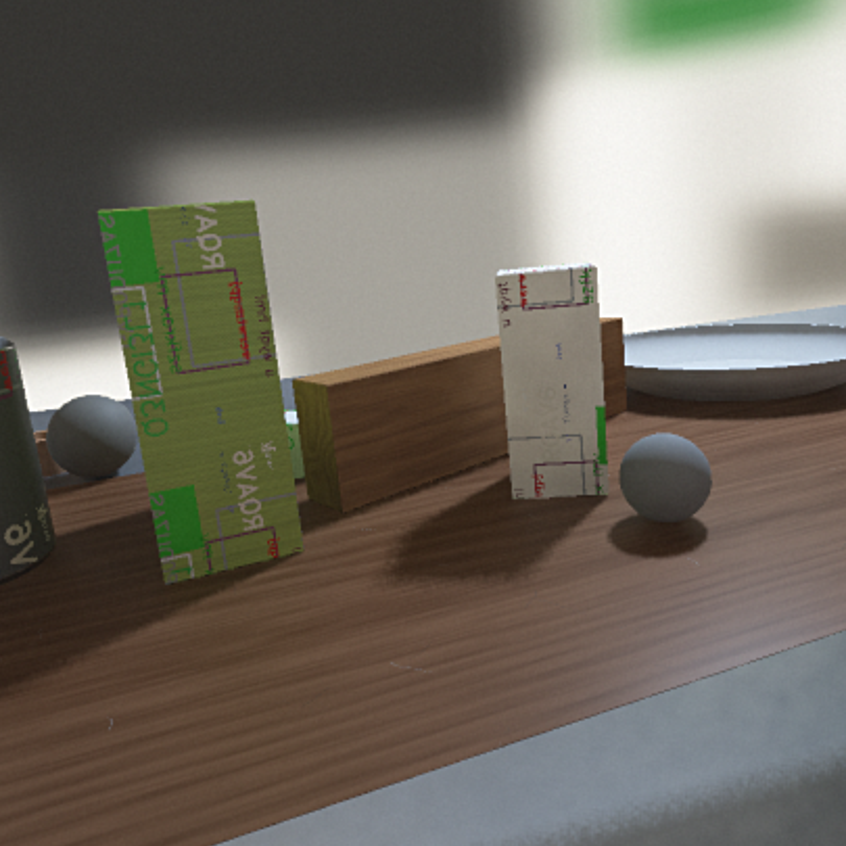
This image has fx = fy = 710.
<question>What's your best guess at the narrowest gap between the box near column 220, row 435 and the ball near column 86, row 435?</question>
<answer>About 8 centimeters</answer>
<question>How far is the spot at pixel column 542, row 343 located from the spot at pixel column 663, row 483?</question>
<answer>About 9 centimeters</answer>
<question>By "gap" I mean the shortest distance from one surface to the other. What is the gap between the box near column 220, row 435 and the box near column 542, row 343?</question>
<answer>About 11 centimeters</answer>
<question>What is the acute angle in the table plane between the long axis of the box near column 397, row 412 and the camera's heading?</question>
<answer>About 52 deg</answer>
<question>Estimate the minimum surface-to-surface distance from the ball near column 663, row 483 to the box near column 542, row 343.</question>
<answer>About 2 centimeters</answer>
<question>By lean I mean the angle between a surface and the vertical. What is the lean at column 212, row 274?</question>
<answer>About 0 deg</answer>
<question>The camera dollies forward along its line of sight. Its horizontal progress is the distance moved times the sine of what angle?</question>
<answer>About 76 deg</answer>
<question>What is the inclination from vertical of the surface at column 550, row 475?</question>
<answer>About 0 deg</answer>
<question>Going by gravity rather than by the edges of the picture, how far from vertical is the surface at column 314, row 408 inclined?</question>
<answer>About 0 deg</answer>
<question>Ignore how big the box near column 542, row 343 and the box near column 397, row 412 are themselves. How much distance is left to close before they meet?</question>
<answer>About 3 centimeters</answer>
